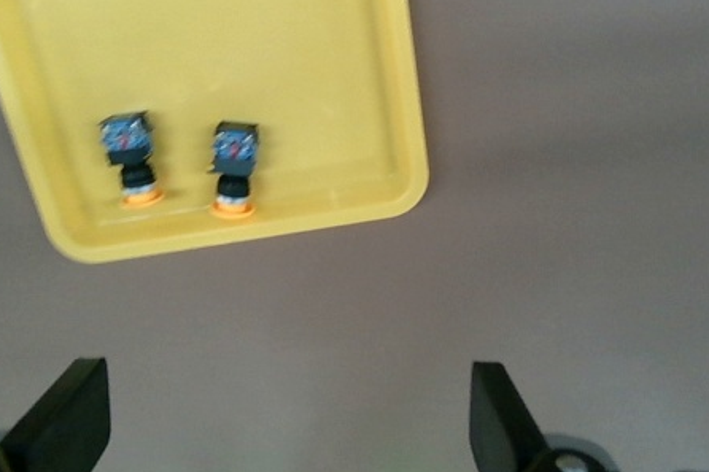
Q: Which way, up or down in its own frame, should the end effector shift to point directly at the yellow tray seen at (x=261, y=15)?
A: up
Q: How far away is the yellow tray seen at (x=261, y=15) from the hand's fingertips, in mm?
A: 383
